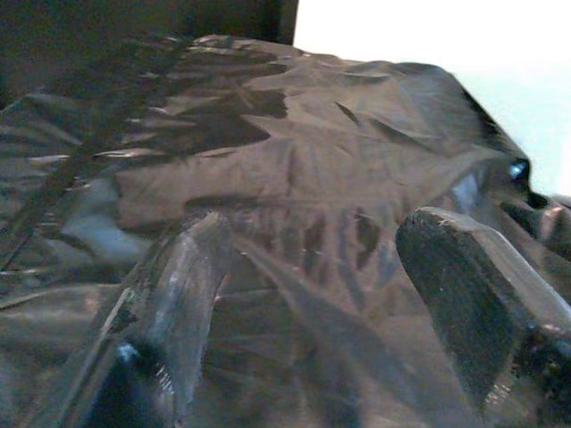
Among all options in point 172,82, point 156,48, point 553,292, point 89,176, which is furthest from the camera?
point 156,48

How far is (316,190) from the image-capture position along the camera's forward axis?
28.2cm

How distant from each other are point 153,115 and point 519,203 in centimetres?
34.2

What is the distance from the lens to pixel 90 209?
22.2cm

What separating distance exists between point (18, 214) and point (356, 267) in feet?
0.657

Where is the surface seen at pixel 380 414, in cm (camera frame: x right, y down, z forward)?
(3.5, 8.0, 14.4)

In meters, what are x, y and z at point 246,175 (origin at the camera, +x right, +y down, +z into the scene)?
(-0.035, -0.029, 0.286)

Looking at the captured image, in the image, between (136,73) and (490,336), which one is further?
(136,73)

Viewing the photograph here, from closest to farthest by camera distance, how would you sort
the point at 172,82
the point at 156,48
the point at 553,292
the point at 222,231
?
1. the point at 553,292
2. the point at 222,231
3. the point at 172,82
4. the point at 156,48

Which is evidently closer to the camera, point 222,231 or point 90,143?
point 222,231

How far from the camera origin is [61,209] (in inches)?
8.65

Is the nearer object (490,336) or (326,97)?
(490,336)

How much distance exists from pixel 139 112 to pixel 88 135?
0.064m

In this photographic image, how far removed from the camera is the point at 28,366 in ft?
0.462

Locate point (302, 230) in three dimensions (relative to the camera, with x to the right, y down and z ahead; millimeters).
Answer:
(7, 12, 237)

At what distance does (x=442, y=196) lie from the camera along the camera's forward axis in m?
0.295

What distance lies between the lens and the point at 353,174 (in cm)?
31.3

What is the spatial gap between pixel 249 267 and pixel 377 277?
74 millimetres

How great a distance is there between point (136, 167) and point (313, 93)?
0.277 m

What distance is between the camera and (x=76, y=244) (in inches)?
7.72

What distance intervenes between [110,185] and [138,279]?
0.206 metres

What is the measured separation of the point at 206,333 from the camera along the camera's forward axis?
83 mm

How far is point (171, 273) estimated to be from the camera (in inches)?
2.68
